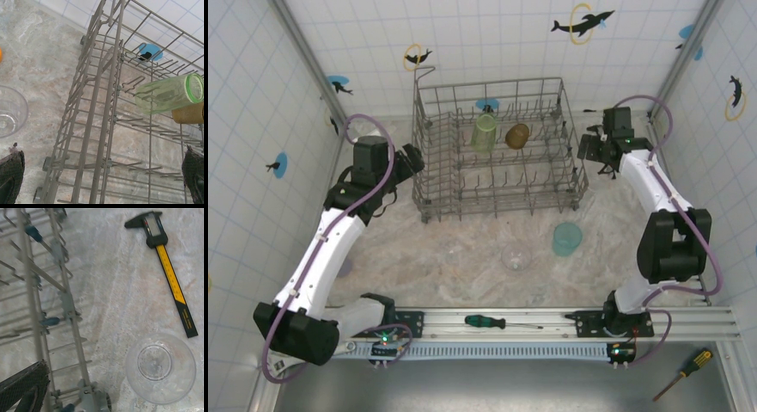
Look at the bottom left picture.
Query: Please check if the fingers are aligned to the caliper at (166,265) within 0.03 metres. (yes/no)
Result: no
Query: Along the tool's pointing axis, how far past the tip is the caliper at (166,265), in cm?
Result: 21.3 centimetres in the pointing direction.
